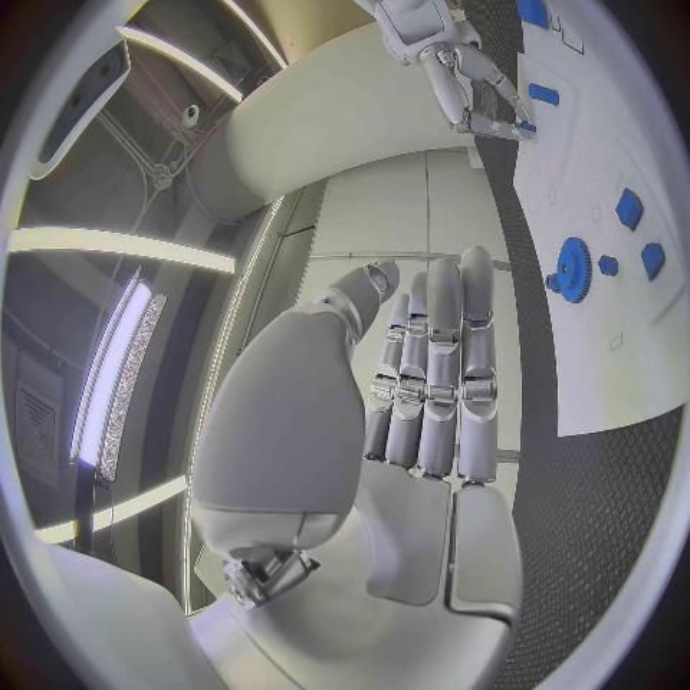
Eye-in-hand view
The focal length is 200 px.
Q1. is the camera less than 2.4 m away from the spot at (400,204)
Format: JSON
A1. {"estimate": true}

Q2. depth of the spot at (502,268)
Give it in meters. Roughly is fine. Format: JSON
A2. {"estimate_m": 1.0}

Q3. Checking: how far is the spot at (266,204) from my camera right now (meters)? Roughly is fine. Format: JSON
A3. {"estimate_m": 1.8}

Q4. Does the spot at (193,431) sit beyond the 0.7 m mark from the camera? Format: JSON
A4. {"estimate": true}

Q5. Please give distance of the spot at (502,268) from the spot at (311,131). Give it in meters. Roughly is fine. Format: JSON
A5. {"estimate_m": 1.5}

